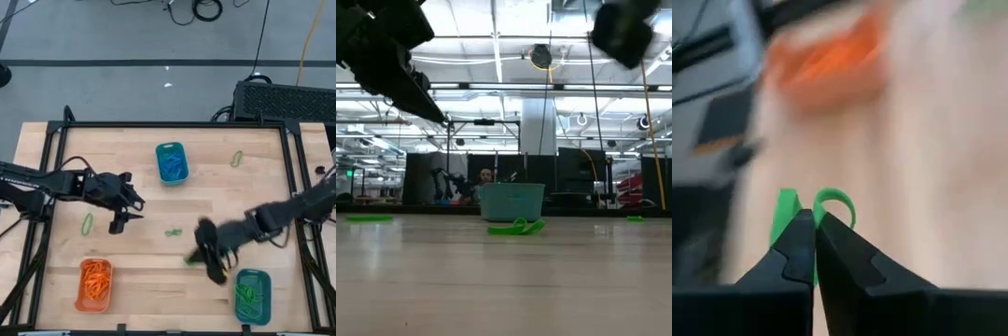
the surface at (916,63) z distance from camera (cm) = 38.3
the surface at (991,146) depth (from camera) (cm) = 30.0
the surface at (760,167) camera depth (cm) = 37.9
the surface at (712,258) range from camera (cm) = 29.3
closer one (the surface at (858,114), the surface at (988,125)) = surface at (988,125)
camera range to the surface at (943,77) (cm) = 35.9
